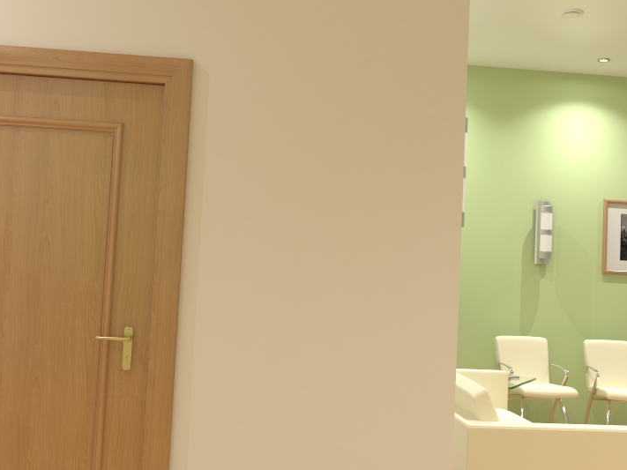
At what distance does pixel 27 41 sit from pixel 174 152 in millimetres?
663

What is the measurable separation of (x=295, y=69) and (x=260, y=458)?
4.70ft

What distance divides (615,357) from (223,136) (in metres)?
5.31

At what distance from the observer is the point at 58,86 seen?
2.84 meters

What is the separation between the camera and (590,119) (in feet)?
24.0

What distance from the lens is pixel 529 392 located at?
20.9 feet

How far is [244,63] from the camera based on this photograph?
2.90 meters

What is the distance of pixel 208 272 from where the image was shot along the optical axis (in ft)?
9.36

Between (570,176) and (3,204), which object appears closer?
(3,204)

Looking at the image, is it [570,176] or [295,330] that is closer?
[295,330]

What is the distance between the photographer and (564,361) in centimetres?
718

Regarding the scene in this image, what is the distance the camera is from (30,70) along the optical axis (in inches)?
111

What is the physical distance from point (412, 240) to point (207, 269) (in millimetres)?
766

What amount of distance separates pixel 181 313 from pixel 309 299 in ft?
1.54

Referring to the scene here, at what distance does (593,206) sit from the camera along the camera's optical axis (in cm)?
727

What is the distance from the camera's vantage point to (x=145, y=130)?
9.39 feet

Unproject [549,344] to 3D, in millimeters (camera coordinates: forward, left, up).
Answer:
(7174, -2171, -1004)

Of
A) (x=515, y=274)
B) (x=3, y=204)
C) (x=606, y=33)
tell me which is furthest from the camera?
(x=515, y=274)

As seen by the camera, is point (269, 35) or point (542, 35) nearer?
point (269, 35)

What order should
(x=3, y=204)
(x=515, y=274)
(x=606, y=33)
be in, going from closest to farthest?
1. (x=3, y=204)
2. (x=606, y=33)
3. (x=515, y=274)

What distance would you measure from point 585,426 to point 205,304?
1.81 metres

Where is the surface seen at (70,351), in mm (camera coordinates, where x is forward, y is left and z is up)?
(2806, 865, -415)

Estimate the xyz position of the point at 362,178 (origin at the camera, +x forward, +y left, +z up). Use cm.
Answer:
(292, -18, 21)
